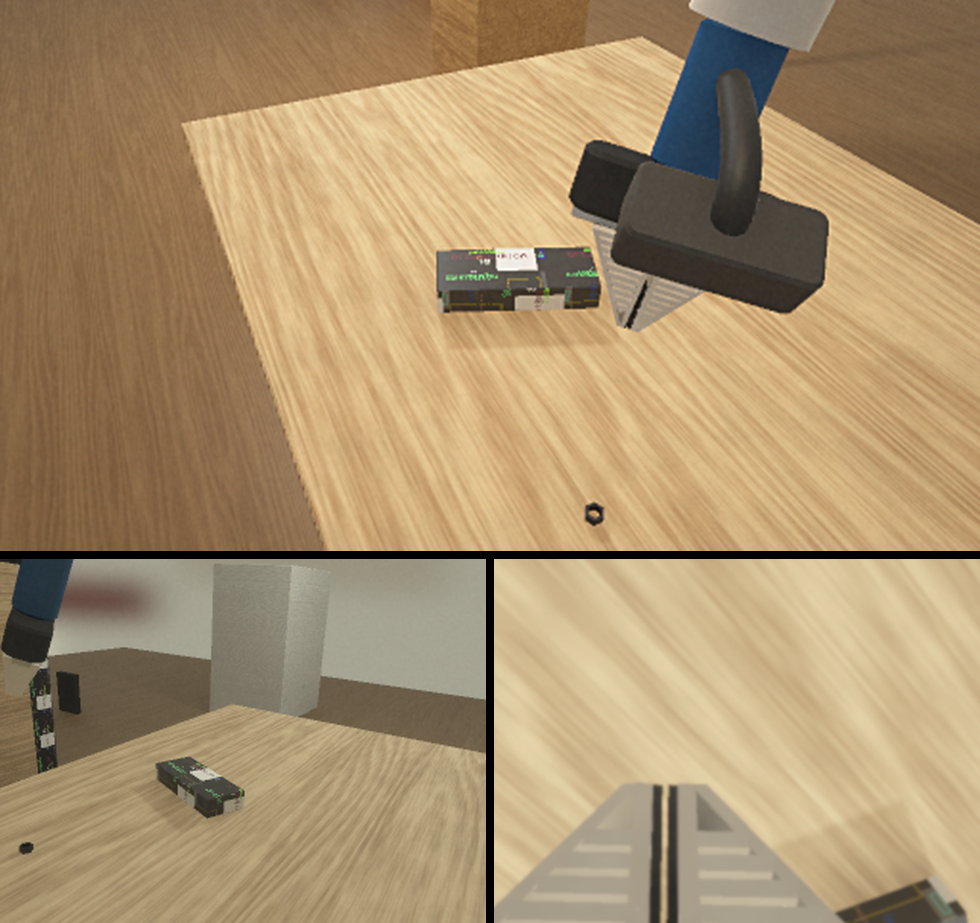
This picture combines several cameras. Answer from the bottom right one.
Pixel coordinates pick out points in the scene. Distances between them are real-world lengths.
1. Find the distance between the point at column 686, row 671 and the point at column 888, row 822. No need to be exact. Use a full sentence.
As the crow flies, the point at column 686, row 671 to the point at column 888, row 822 is 0.12 metres.
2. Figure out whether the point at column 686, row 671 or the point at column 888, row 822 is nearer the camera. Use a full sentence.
Of the point at column 888, row 822 and the point at column 686, row 671, the one in front from the camera's view is the point at column 686, row 671.
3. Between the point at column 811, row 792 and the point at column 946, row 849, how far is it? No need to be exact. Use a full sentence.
The actual distance between the point at column 946, row 849 and the point at column 811, row 792 is close to 0.08 metres.
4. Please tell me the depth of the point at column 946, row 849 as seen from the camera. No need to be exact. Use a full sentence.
The point at column 946, row 849 lies at roughly 0.38 metres from the camera.
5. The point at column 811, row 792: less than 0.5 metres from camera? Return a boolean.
true
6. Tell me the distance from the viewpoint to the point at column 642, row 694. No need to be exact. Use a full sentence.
The camera's distance to the point at column 642, row 694 comes out to 0.31 metres.
